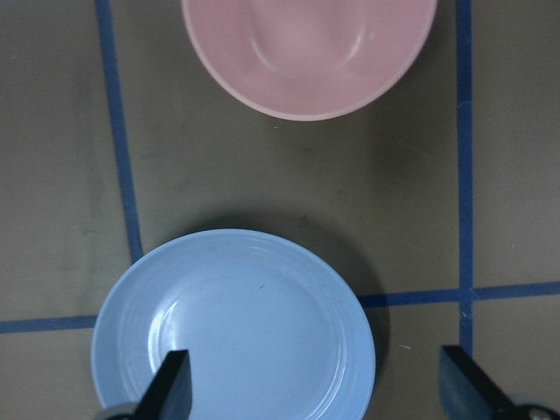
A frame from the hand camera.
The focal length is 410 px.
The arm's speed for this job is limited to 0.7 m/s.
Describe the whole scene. A pale blue plate and a pink bowl or dish rest on a greyish-brown surface marked with crossing blue lines. The pink dish is partly cut off at the top of the view, and the plate is partly cut off at the bottom. Dark gripper fingers show at the bottom edge.
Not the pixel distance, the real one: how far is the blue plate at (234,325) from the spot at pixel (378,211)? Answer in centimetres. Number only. 13.5
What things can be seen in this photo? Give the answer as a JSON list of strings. ["pink bowl or dish", "pale blue plate", "blue lines on the surface", "dark gripper fingers"]
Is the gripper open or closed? It is open.
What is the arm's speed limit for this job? 0.7 m/s
